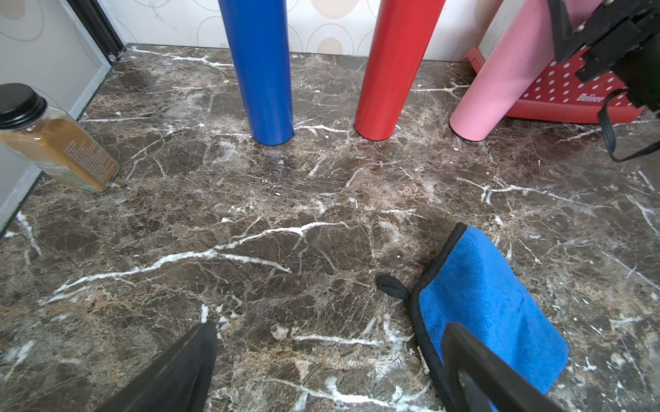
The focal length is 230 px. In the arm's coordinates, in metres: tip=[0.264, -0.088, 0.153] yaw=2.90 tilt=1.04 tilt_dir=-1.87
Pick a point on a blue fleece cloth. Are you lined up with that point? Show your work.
Blue fleece cloth: at (477, 295)
Spot straight below the gripper: (312, 352)
Offset right in the picture ≈ 0.141 m
Offset up in the picture ≈ 0.039 m
Picture right, in the arm's axes = (cos(yaw), sin(yaw)) = (cos(2.90), sin(2.90)) = (-0.971, 0.239)
Picture up, in the arm's axes = (-sin(yaw), cos(yaw)) = (-0.239, -0.971)
Move = offset right · picture right + offset up · picture up = 0.141 · (-0.971, 0.239) + 0.039 · (-0.239, -0.971) = (-0.146, -0.004) m
New position = tip + move = (0.264, -0.088) + (-0.146, -0.004) = (0.118, -0.092) m
Length of the move = √((-0.146)² + (-0.004)²) = 0.146 m
Lined up (within 0.02 m)? 0.146 ≥ 0.02, so no
